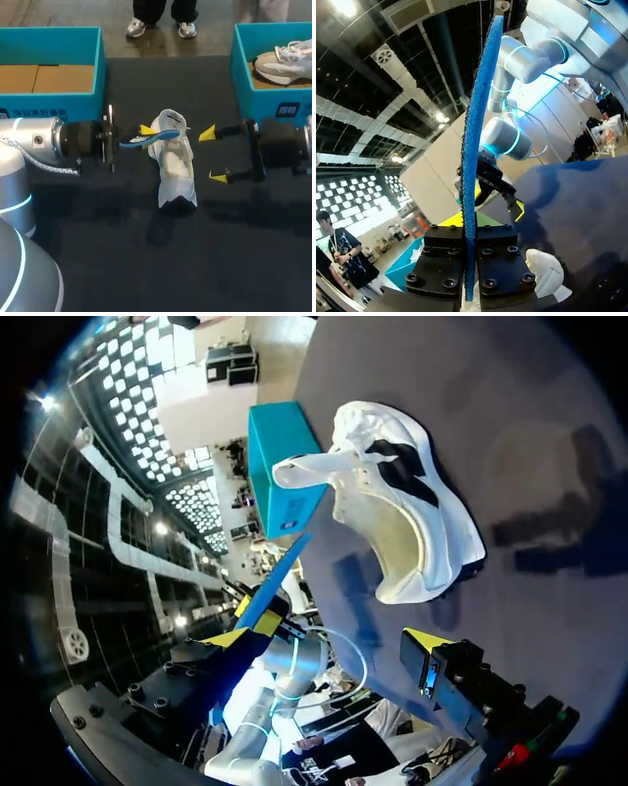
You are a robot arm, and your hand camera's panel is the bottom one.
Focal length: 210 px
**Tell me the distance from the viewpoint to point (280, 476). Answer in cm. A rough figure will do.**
20 centimetres

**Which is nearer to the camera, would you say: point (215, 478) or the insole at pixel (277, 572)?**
The insole at pixel (277, 572)

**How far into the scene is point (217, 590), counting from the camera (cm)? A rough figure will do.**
710 centimetres

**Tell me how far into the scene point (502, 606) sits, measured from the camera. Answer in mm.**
166 millimetres

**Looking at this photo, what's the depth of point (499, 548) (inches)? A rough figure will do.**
6 inches

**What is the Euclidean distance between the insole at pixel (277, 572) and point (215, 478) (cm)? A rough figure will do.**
774 centimetres

